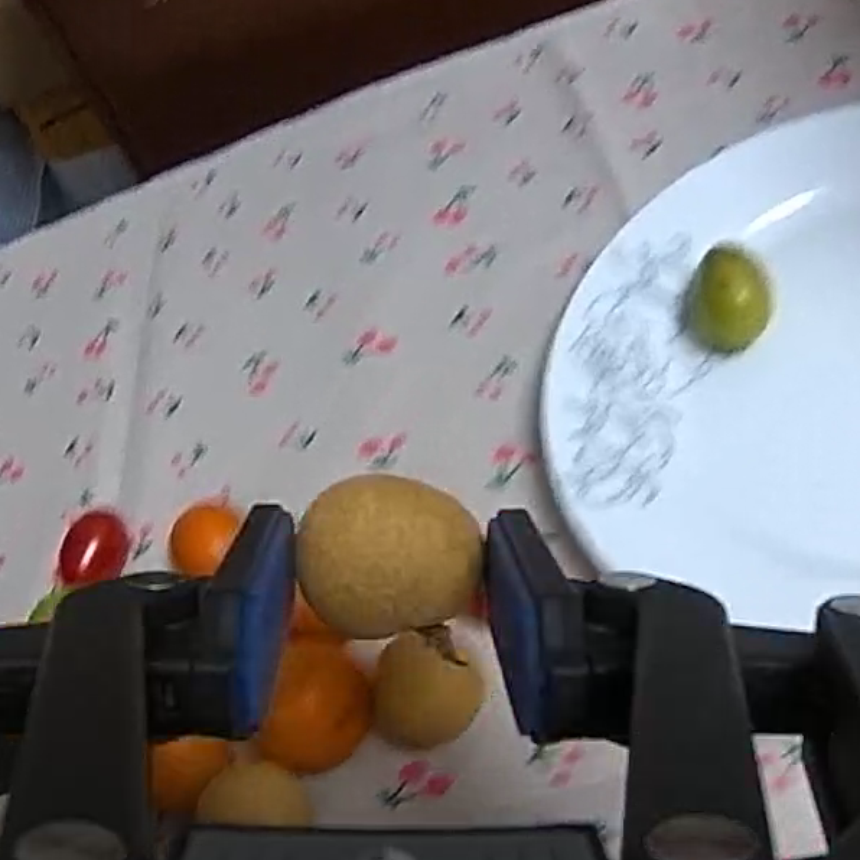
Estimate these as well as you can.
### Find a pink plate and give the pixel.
There isn't a pink plate in this view.

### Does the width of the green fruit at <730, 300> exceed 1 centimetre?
Yes

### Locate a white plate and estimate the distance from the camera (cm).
<831, 508>, 25 centimetres

